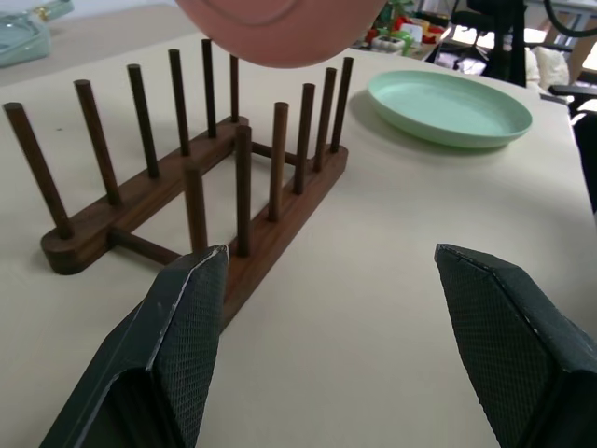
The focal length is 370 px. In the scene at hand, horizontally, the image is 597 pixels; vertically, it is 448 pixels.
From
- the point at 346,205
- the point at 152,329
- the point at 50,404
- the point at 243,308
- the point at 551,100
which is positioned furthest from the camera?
the point at 551,100

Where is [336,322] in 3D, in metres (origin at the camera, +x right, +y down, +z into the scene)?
(0.021, 0.054, 0.206)

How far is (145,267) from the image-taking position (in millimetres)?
225

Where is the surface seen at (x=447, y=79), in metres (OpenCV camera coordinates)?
(0.208, -0.205, 0.514)

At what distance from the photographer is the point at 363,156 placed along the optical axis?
0.354m

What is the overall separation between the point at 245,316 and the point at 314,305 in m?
0.040

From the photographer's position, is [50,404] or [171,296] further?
[50,404]

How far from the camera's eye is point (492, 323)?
7.4cm

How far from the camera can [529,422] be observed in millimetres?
64

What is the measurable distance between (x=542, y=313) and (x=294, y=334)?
0.479ft

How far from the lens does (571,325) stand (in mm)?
64

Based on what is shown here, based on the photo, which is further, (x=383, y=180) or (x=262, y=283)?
(x=383, y=180)

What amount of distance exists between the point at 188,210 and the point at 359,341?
0.112m

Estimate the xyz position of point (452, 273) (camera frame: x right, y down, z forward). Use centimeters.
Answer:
(4.0, 1.2, 9.5)

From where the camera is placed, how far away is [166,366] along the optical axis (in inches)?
2.42

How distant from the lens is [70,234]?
8.47 inches

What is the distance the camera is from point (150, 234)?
246 millimetres

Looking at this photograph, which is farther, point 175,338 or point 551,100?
point 551,100

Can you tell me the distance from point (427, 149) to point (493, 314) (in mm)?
334

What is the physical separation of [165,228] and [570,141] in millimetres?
469

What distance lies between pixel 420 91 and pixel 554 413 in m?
0.506

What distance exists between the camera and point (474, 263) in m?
0.084

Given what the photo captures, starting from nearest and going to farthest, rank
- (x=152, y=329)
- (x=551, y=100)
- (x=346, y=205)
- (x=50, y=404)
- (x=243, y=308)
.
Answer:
(x=152, y=329), (x=50, y=404), (x=243, y=308), (x=346, y=205), (x=551, y=100)
